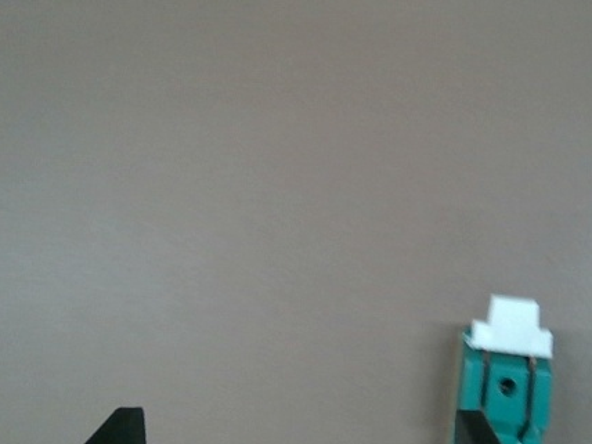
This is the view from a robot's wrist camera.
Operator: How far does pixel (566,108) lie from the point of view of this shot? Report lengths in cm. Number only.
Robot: 33.9
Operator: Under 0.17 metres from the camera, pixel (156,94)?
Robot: no
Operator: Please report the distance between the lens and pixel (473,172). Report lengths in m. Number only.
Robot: 0.338
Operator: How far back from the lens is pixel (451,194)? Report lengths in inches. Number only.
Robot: 13.3
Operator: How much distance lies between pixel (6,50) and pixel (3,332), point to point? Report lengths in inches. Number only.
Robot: 9.0
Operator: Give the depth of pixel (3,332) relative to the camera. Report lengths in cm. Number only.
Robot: 37.2
